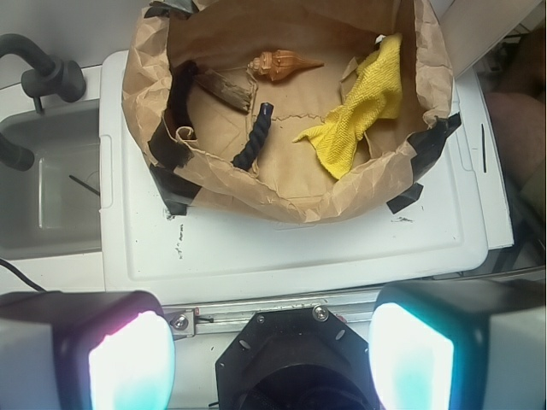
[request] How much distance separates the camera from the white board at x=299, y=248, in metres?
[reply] 0.276 metres
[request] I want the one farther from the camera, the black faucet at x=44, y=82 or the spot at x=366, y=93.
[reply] the black faucet at x=44, y=82
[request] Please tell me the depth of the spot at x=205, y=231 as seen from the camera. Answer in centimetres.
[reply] 27.9 centimetres
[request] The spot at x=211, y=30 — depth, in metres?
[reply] 0.258 metres
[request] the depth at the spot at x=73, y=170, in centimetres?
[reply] 36.5 centimetres
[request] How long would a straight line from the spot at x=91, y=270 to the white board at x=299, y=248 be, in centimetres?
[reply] 23.1 centimetres
